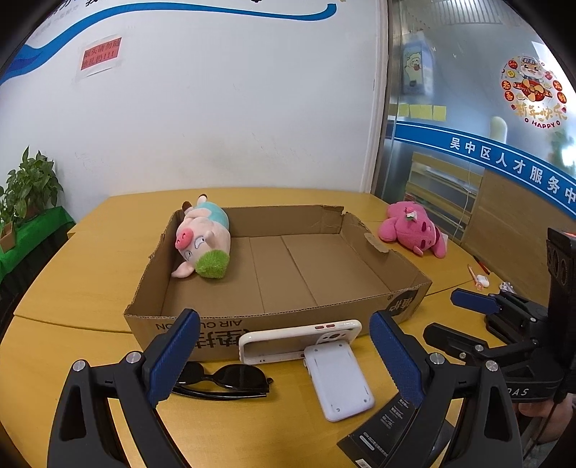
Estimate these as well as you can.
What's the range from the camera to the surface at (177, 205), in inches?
28.6 inches or so.

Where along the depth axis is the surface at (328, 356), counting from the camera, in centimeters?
Approximately 25.3 centimeters.

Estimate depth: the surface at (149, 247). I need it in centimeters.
Maybe 46.6 centimeters.

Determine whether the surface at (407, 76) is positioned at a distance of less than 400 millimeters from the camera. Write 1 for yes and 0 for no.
0

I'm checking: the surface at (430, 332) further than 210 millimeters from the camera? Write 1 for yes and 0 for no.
0

